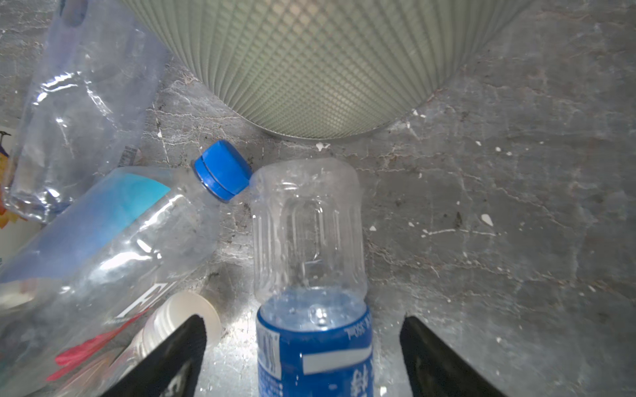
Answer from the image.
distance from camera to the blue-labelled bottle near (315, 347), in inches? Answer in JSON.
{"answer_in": 3.8}

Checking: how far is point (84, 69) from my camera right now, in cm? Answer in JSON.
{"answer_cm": 13.3}

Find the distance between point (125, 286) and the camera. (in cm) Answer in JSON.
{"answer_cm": 11.3}

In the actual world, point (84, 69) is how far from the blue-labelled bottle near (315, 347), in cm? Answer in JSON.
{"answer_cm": 19.4}

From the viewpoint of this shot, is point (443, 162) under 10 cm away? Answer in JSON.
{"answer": false}

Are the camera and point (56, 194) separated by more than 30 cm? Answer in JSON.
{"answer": false}

